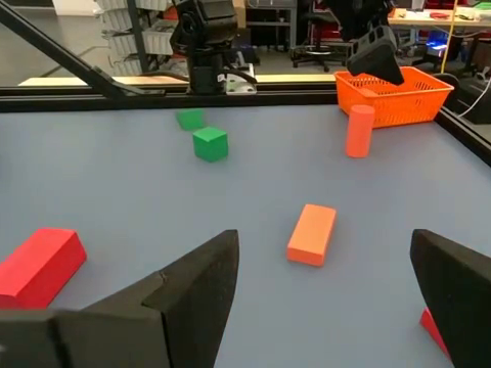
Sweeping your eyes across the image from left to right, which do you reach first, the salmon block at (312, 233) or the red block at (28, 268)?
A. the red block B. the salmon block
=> A
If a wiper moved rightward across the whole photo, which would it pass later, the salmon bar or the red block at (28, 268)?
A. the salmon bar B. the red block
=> A
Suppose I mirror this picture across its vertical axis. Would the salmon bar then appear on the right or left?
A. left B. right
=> A
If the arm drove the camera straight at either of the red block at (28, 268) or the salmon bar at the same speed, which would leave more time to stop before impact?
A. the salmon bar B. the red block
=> A
